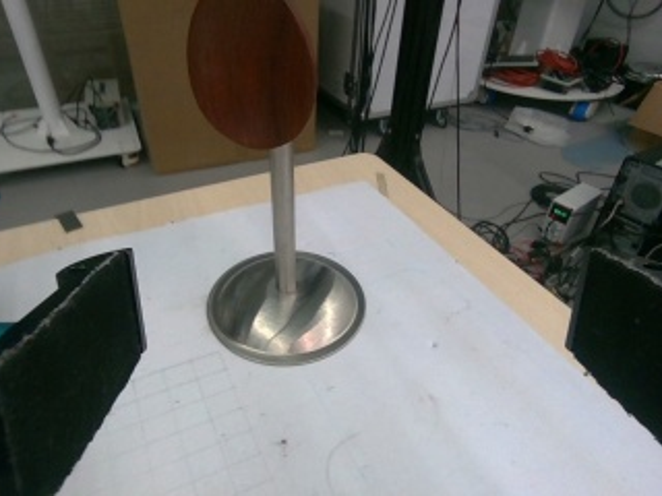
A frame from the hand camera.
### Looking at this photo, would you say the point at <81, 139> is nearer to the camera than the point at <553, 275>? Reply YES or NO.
NO

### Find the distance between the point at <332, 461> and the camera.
1.0 ft

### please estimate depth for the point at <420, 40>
4.0 ft

